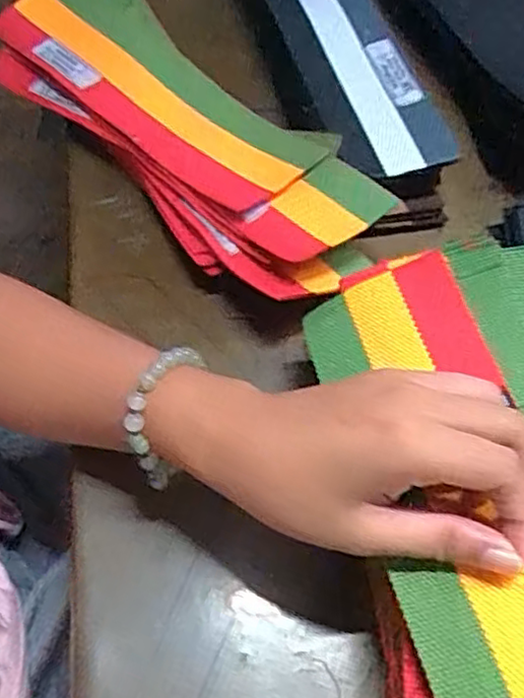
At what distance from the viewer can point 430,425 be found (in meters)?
0.249

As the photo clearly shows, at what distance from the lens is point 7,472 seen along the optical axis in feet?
1.651

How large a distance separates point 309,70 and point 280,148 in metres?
0.111

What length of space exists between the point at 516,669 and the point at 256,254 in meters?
0.247

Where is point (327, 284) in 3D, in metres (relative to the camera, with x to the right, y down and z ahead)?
(0.037, -0.036, 0.382)

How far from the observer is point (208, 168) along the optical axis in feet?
1.418

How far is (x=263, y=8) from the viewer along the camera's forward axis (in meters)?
0.525

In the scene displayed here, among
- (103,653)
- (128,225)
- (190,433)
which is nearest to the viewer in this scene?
(190,433)

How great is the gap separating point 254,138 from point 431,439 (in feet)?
0.896

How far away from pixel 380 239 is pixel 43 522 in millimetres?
308

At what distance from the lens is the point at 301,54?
508mm

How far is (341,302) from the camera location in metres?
0.349

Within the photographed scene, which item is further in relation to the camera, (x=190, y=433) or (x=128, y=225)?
(x=128, y=225)

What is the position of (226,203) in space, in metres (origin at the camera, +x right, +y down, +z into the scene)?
(-0.021, -0.087, 0.408)

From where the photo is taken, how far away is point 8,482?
1.640 ft

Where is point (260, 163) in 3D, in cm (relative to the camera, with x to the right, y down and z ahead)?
(-0.1, -11.6, 42.7)

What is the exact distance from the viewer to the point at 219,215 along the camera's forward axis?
41.0 cm

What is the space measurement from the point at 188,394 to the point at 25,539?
26.0cm

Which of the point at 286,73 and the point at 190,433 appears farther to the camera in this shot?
the point at 286,73

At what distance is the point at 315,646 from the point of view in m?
0.315

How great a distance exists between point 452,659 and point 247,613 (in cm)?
10.6

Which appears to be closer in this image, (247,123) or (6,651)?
(6,651)

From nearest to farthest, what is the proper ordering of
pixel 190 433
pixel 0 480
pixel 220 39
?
1. pixel 190 433
2. pixel 0 480
3. pixel 220 39
